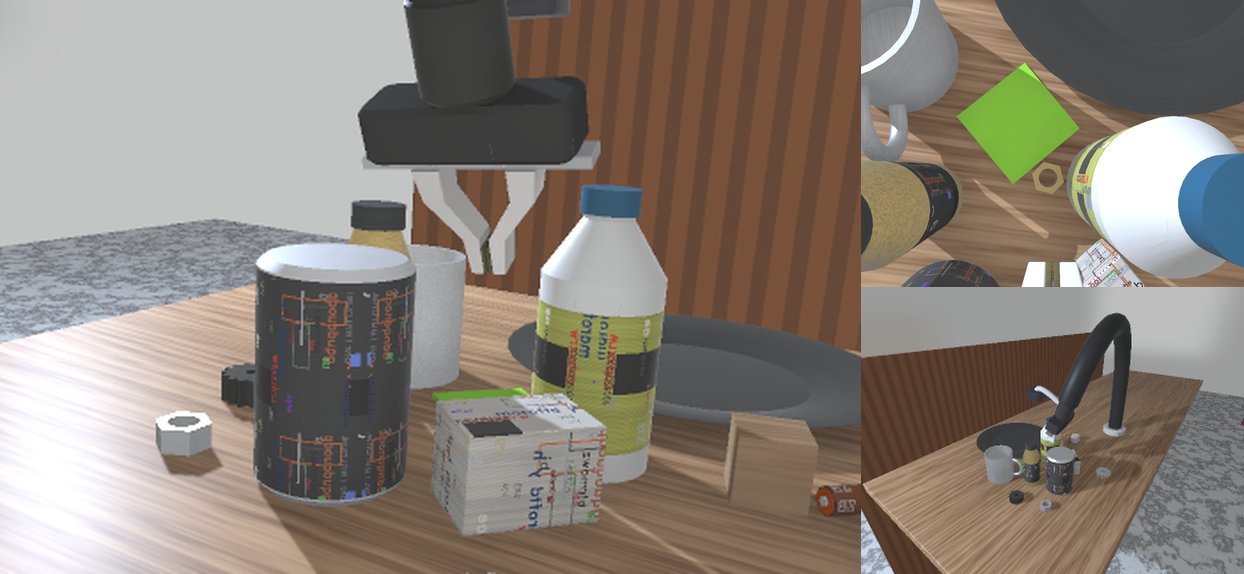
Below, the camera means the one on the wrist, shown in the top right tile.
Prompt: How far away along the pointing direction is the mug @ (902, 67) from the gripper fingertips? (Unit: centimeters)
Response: 6.2 centimeters

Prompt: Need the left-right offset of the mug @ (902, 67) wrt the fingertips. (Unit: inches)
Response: left by 2.9 inches

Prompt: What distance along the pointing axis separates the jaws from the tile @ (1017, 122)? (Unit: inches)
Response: 4.7 inches

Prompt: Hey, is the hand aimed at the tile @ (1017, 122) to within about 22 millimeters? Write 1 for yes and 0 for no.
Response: 0

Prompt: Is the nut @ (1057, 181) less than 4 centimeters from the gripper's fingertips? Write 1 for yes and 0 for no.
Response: 0

